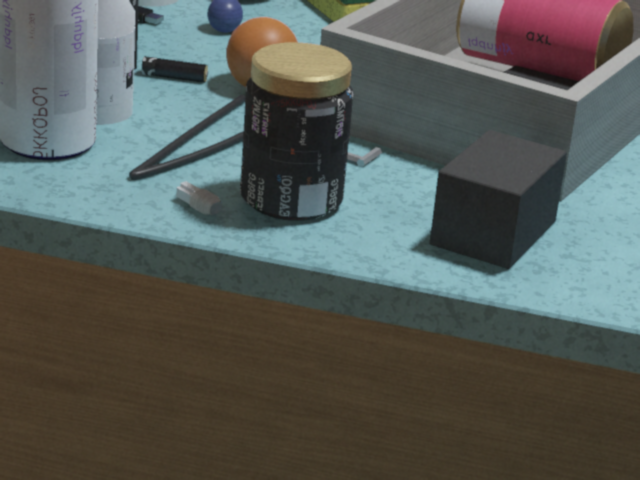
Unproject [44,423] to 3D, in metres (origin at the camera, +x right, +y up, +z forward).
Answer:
(-0.339, -0.226, 1.979)

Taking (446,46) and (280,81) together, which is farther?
(446,46)

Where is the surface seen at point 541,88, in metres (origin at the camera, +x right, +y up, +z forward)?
(0.150, 0.102, 1.087)

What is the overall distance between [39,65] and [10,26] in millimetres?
31

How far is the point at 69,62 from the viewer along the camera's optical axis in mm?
1070

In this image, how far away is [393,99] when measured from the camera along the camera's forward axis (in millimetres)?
1148

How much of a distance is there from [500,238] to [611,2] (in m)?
0.28

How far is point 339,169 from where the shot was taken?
41.13 inches

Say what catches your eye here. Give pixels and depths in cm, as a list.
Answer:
- battery (174, 69): 124.0 cm
- can (545, 33): 120.2 cm

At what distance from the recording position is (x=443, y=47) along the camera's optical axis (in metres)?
1.32

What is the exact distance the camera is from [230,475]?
6.279 feet

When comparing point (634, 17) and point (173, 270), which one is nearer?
point (173, 270)

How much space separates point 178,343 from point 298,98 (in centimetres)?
119.5

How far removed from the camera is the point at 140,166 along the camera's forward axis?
42.94 inches

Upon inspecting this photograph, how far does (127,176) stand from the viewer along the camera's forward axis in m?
1.09

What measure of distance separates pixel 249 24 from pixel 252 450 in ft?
2.81

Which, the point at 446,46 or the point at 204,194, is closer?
the point at 204,194

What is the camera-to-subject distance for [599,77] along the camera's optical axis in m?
1.11
